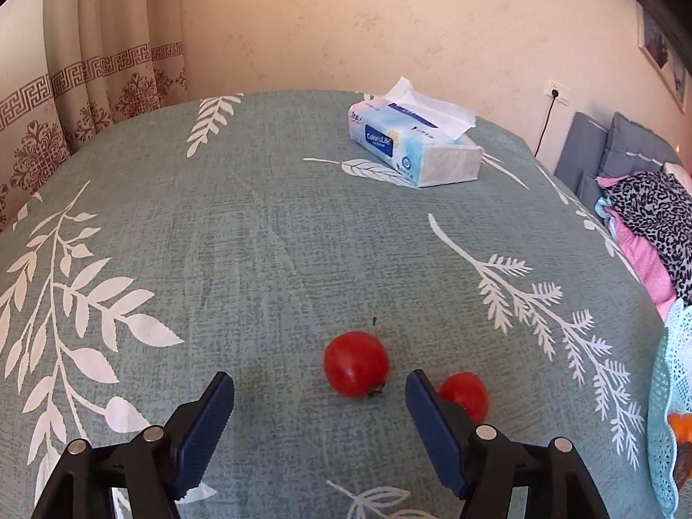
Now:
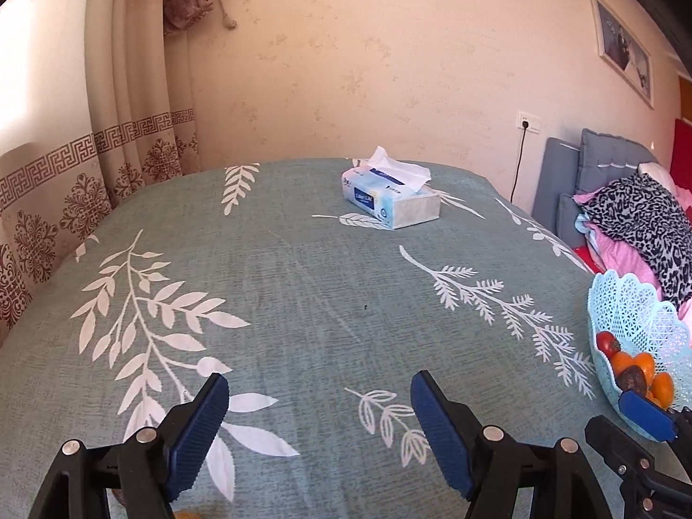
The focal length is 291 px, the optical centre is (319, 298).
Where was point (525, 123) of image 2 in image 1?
[555, 92]
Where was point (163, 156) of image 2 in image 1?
[139, 92]
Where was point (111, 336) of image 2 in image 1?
[22, 343]
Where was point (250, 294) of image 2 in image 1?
[191, 284]
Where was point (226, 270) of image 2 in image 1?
[166, 241]
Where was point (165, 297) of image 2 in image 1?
[84, 284]
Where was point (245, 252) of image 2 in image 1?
[198, 211]
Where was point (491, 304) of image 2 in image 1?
[551, 324]
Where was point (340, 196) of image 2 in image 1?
[345, 136]
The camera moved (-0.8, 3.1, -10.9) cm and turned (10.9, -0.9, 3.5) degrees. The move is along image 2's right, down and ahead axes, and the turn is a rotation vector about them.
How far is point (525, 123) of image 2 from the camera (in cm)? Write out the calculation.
In image 1: (555, 92)
Lens distortion: too large to triangulate
Estimated depth ≈ 96.2 cm
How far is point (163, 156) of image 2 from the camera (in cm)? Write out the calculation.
In image 1: (139, 92)
Lens distortion: too large to triangulate
Estimated depth ≈ 64.1 cm
